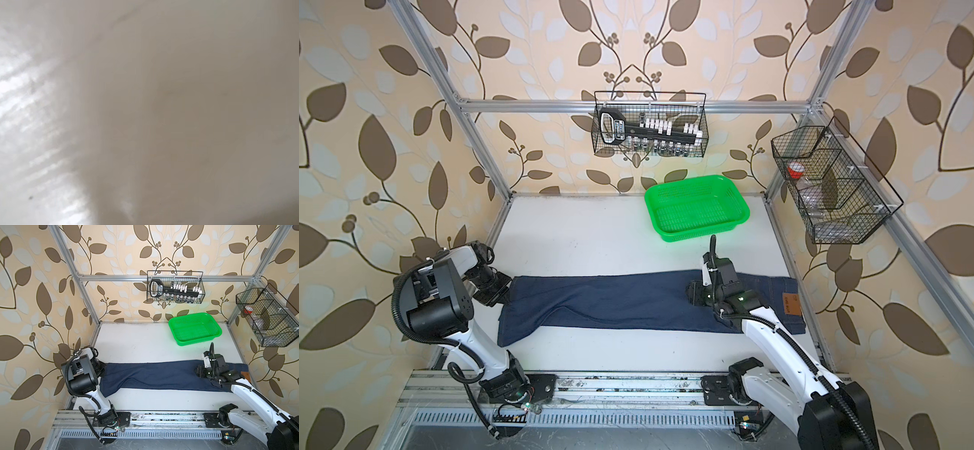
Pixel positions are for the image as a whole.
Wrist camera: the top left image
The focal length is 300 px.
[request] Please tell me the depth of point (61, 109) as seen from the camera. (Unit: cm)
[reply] around 6.5 cm
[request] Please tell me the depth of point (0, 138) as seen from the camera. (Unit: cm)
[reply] around 6.6 cm
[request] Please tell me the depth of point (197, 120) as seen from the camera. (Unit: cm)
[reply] around 6.8 cm
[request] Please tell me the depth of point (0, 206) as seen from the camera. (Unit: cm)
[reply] around 7.4 cm
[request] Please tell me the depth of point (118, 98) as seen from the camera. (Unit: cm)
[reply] around 6.5 cm
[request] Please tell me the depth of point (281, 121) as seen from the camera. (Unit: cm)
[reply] around 6.9 cm
